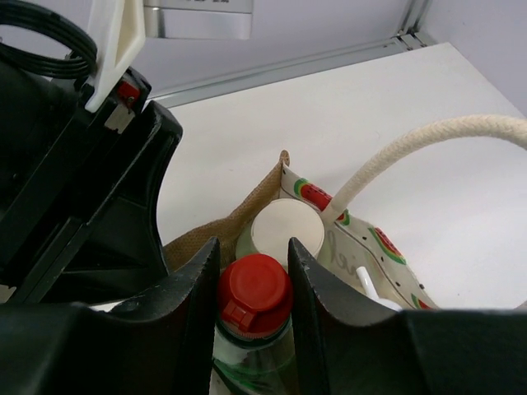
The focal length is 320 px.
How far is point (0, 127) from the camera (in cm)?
10.6
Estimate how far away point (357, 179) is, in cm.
18.7
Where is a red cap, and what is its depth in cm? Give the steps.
Pixel: (255, 290)
Edge pixels: (255, 254), (255, 337)
Span in the image = 337 − 254 = 83 px
True span ≈ 3.0 cm
Depth = focal length × true span ÷ span in the image = 320 × 3.0 ÷ 83 = 11.6 cm
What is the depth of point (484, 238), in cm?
37.5
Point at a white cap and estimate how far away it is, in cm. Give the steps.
Pixel: (288, 218)
Edge pixels: (258, 214), (320, 249)
Span in the image = √((320 − 258)² + (249 − 214)²) = 71 px
True span ≈ 4.5 cm
Depth = focal length × true span ÷ span in the image = 320 × 4.5 ÷ 71 = 20.3 cm
